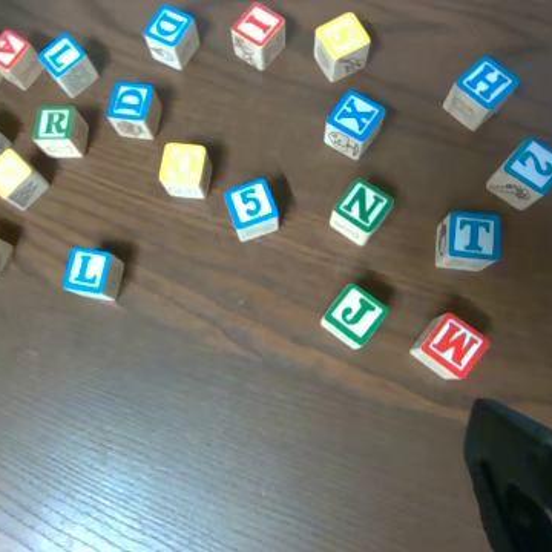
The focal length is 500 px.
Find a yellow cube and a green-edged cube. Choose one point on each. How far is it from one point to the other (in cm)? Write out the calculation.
Yellow cube: pixel (184, 174), depth ≈ 35.3 cm
Green-edged cube: pixel (354, 316), depth ≈ 31.3 cm
Offset in the image plane ≈ 14.6 cm
Depth offset = 35.3 − 31.3 = 4.0 cm
Total distance = √(offset in the image plane² + depth offset²) = √(14.6² + 4.0²) = 15.1 cm
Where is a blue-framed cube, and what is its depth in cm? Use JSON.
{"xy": [469, 230], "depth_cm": 31.3}
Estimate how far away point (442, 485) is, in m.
0.313
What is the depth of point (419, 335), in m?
0.334
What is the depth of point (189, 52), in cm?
39.8
